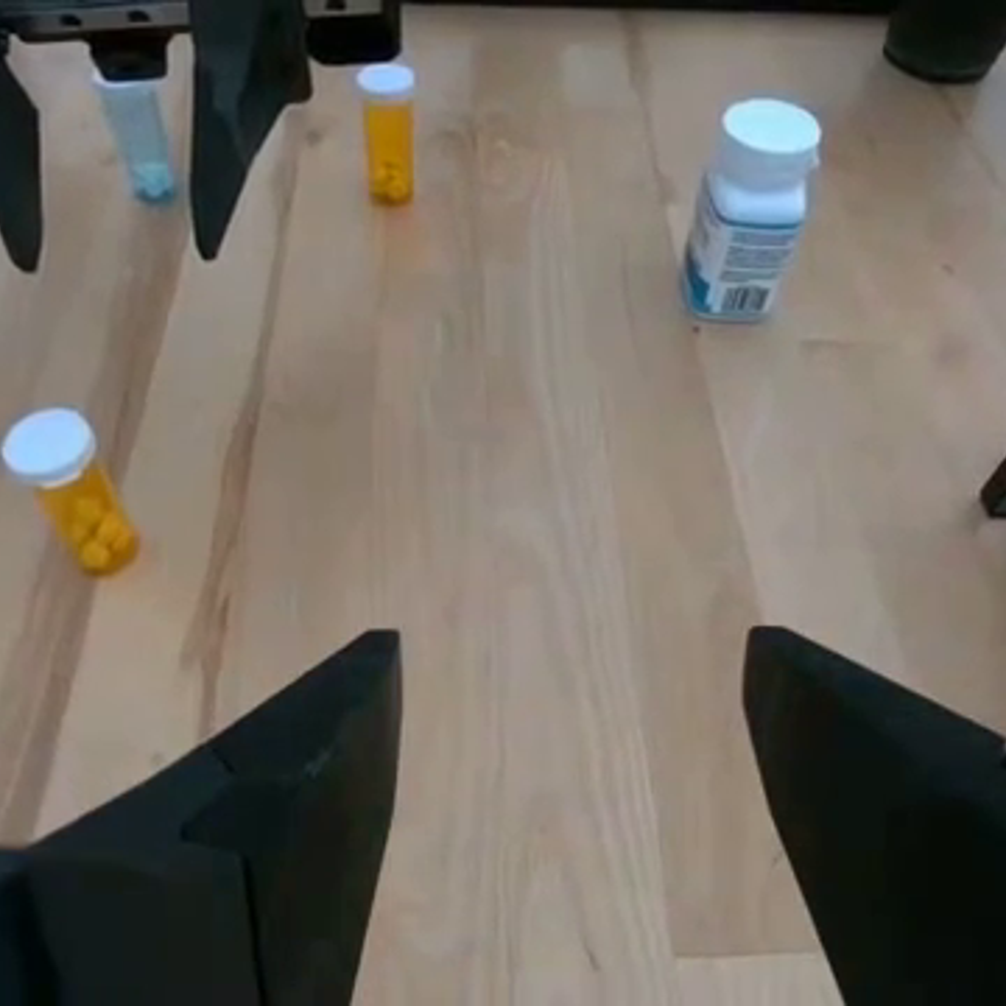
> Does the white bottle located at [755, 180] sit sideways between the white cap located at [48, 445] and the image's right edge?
yes
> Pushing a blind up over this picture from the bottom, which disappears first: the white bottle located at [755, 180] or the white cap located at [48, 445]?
the white cap
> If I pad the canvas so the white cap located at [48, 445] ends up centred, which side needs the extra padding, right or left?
left
